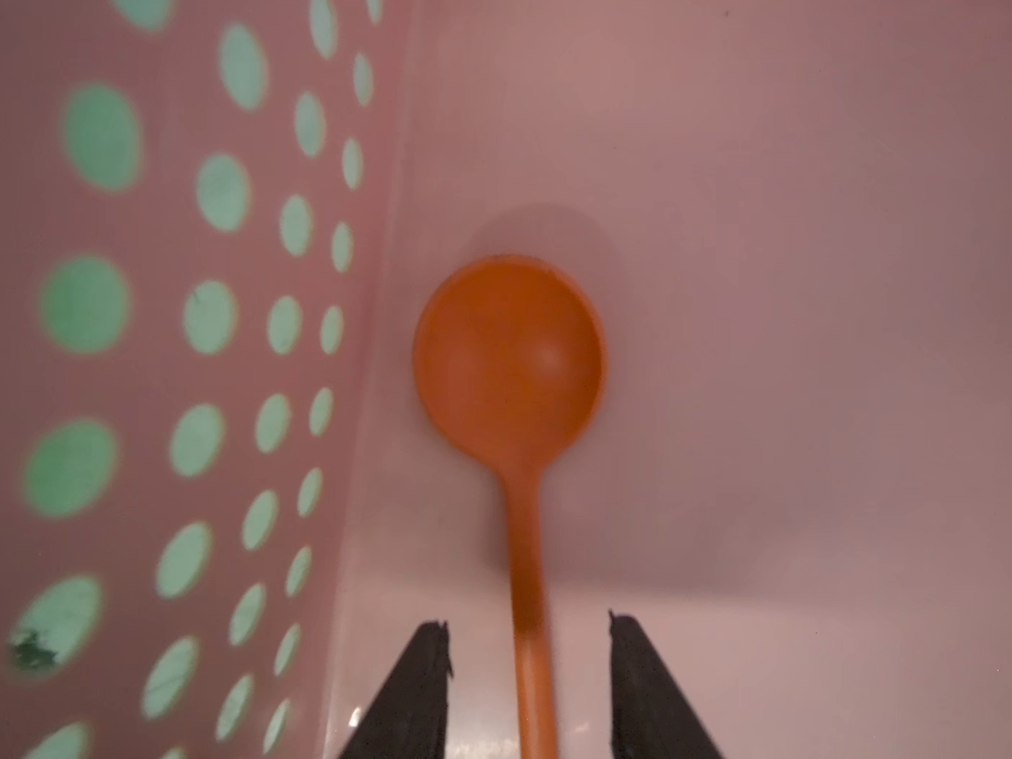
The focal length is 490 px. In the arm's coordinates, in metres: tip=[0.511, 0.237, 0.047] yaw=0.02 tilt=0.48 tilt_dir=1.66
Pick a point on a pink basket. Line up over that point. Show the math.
Pink basket: at (889, 247)
Where the gripper would land: (519, 603)
Gap right in the picture ≈ 0.086 m
Gap up in the picture ≈ 0.076 m
Picture right, in the arm's axes = (cos(yaw), sin(yaw)) = (cos(0.02), sin(0.02)) = (1.000, 0.020)
Picture up, in the arm's axes = (-sin(yaw), cos(yaw)) = (-0.020, 1.000)
Move = gap right * picture right + gap up * picture up = 0.086 * (1.000, 0.020) + 0.076 * (-0.020, 1.000) = (0.084, 0.078) m
Target = tip + move = (0.511, 0.237) + (0.084, 0.078) = (0.595, 0.315) m
Distance to move = sqrt(0.084^2 + 0.078^2) = 0.115 m
Already lined up (within 0.02 m)? 0.115 >= 0.02, so no
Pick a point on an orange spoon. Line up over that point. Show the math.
Orange spoon: at (513, 366)
Where the gripper would land: (519, 603)
Gap right in the picture ≈ -0.001 m
Gap up in the picture ≈ 0.051 m
Picture right, in the arm's axes = (cos(yaw), sin(yaw)) = (cos(0.02), sin(0.02)) = (1.000, 0.020)
Picture up, in the arm's axes = (-sin(yaw), cos(yaw)) = (-0.020, 1.000)
Move = gap right * picture right + gap up * picture up = -0.001 * (1.000, 0.020) + 0.051 * (-0.020, 1.000) = (-0.002, 0.051) m
Target = tip + move = (0.511, 0.237) + (-0.002, 0.051) = (0.509, 0.288) m
Distance to move = sqrt((-0.002)^2 + 0.051^2) = 0.051 m
Already lined up (within 0.02 m)? 0.051 >= 0.02, so no
